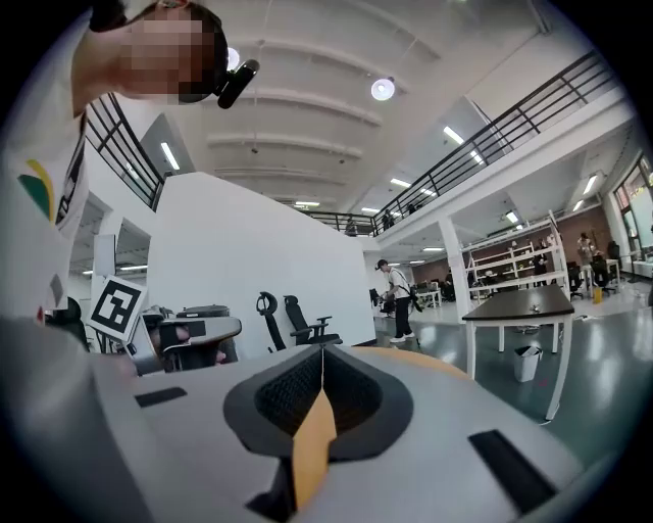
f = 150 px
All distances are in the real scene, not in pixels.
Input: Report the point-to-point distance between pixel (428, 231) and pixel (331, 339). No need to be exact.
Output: about 4.1 m
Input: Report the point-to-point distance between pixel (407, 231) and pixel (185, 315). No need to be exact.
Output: about 5.0 m
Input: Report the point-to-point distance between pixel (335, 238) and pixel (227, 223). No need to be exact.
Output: about 2.0 m
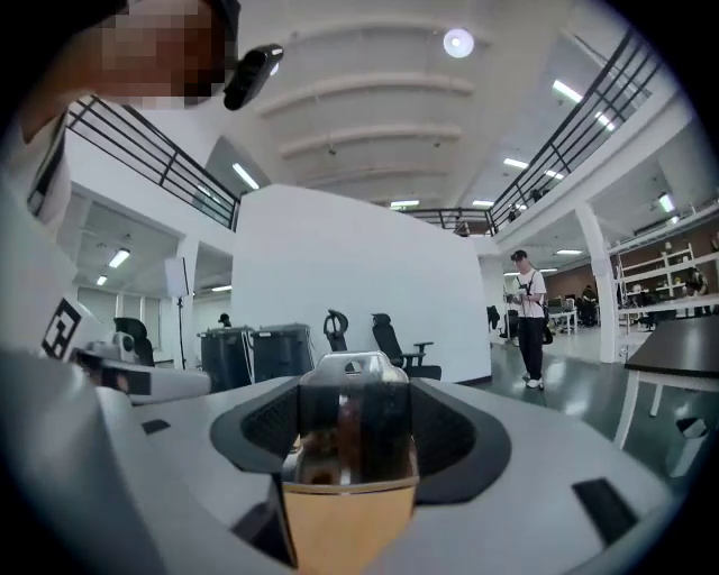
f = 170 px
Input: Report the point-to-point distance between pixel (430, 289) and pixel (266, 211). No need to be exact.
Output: about 3.0 m
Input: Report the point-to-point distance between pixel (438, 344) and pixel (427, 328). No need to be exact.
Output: about 0.3 m
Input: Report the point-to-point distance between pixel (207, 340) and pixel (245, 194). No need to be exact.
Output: about 2.9 m
